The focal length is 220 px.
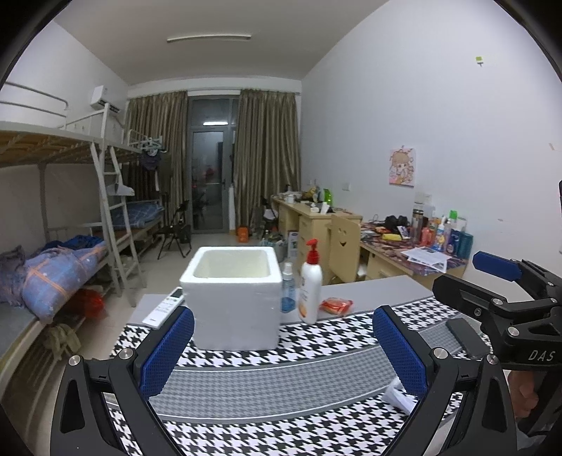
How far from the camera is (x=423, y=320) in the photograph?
46.8 centimetres

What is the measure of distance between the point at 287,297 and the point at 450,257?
102.0 cm

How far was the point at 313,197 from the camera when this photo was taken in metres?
2.976

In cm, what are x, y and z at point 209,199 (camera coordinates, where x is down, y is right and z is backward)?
(-82.9, -136.5, -382.4)

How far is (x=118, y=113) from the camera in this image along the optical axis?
2.490 m

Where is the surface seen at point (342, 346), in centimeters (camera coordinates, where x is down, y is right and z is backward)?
(21.7, 12.8, -41.1)

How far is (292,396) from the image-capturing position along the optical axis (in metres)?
0.290

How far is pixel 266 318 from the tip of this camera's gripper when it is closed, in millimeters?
259

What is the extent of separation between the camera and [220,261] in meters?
0.489

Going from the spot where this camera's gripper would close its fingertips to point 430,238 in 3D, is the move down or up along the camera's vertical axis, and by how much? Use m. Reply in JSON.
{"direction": "up", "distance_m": 0.071}

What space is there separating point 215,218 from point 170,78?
9.826ft

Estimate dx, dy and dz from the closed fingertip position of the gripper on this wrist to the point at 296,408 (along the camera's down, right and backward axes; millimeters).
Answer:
(223, 22, -135)

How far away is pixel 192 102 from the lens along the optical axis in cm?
314.4

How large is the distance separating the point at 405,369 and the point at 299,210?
87.44 inches

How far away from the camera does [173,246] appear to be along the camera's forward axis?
3.194 metres

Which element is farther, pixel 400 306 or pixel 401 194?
pixel 401 194

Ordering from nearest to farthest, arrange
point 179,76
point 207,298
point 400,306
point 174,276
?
point 207,298 < point 400,306 < point 174,276 < point 179,76

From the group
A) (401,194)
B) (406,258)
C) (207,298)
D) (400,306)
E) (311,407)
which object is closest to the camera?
(311,407)

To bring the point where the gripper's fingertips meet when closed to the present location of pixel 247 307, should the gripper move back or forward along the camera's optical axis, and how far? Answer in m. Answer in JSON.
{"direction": "forward", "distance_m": 0.226}

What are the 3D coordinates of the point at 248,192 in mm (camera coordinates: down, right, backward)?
(-919, -600, -3740)

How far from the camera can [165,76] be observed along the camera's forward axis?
2.633 meters

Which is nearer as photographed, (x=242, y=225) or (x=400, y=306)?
(x=400, y=306)

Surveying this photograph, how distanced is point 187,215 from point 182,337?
4094 millimetres

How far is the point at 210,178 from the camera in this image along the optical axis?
371.5 centimetres

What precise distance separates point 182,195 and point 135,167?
1.111 m

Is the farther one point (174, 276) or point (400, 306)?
point (174, 276)

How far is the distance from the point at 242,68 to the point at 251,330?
4147mm
